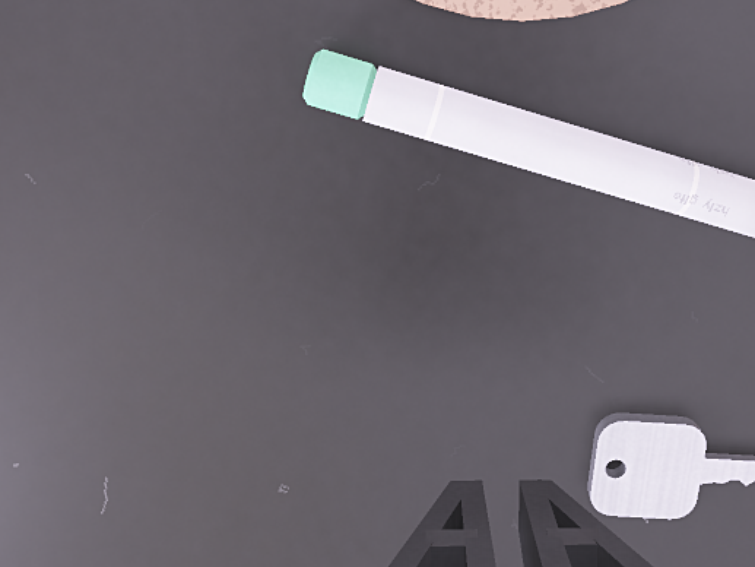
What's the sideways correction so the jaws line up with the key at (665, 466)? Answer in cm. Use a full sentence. The TCP must translate sideways to align with the key at (665, 466), by 3.5cm to the right.
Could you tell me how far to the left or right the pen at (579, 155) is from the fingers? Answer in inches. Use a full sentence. Measured left/right from the fingertips, the pen at (579, 155) sits 0.6in to the right.
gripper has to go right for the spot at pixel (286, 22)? No.
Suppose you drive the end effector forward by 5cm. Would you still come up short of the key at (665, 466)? No.
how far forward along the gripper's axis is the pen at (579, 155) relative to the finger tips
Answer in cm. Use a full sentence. To be level with the pen at (579, 155), the gripper must still advance 2.5cm.
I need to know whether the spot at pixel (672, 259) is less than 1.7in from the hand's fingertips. No.
